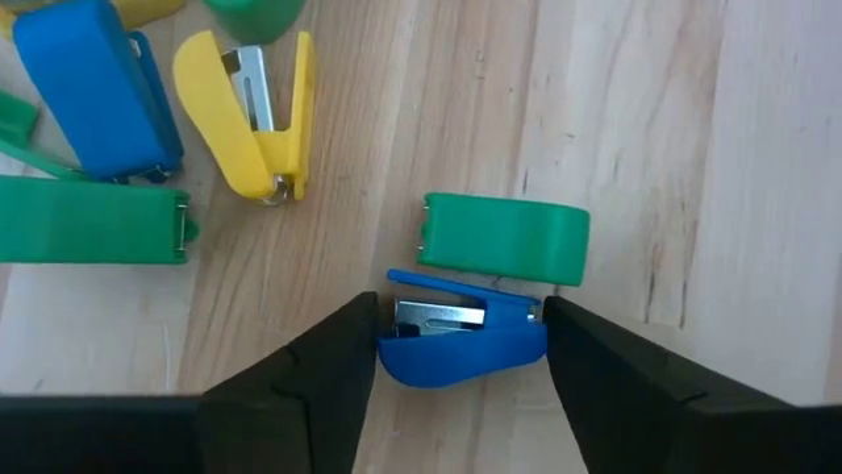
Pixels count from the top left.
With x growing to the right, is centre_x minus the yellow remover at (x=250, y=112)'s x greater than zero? Yes
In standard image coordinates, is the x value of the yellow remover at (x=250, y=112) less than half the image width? Yes
